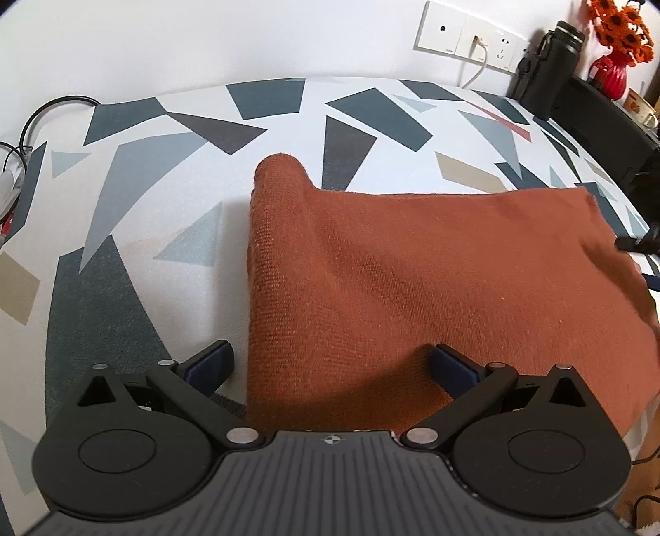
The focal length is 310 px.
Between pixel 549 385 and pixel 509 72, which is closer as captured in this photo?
pixel 549 385

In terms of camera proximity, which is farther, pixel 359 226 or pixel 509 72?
pixel 509 72

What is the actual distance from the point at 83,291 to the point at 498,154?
0.45 meters

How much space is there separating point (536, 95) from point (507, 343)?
0.63 m

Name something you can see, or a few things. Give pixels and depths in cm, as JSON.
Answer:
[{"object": "white wall", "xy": [206, 37], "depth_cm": 27.1}, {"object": "table", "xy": [136, 173], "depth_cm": 21.8}]

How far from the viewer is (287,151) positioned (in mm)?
254

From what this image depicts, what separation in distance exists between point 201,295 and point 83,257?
0.10 metres

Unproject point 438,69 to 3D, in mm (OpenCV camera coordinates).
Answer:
(188, -360, 431)

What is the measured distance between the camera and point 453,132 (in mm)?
337

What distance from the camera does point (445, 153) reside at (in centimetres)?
30.1

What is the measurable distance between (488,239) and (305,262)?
0.486ft

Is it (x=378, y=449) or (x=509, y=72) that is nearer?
(x=378, y=449)

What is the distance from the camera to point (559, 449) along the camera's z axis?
0.149 ft

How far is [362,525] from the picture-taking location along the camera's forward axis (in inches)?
1.47

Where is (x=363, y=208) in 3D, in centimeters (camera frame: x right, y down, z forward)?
(1.8, -3.7, 17.4)

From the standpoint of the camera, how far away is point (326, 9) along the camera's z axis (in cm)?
29.5

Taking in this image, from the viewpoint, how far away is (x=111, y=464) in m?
0.04

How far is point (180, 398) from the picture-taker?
0.07 metres
